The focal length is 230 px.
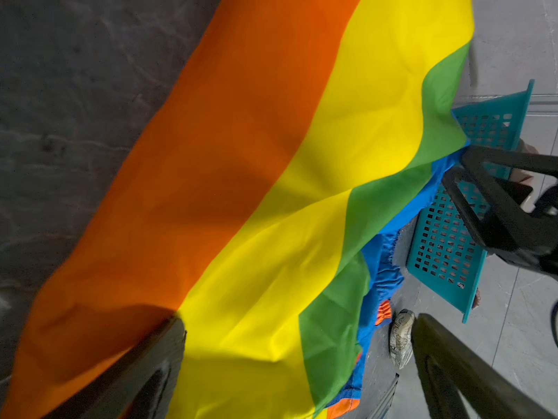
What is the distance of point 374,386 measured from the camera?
447 millimetres

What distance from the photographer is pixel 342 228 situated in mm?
131

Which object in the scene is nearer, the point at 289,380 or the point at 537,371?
the point at 289,380

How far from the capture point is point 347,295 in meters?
0.151

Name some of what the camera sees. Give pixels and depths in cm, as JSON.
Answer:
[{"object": "teal basket", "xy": [446, 236], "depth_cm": 35.8}]

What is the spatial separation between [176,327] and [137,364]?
0.019m

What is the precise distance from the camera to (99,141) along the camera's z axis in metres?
0.080

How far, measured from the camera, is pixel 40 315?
0.253ft

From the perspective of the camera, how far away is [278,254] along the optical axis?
0.374ft

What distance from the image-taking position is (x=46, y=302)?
77 mm

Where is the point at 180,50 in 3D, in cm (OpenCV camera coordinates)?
(-3.6, -5.4, 8.7)

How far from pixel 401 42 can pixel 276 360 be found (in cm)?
16.1

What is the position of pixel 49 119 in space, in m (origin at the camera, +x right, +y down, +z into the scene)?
(-0.064, -0.024, 0.071)

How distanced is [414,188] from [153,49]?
0.150m

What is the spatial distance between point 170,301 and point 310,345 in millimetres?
89

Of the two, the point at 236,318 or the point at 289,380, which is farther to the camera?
the point at 289,380

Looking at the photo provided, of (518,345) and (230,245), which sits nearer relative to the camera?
(230,245)

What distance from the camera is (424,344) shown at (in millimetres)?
82
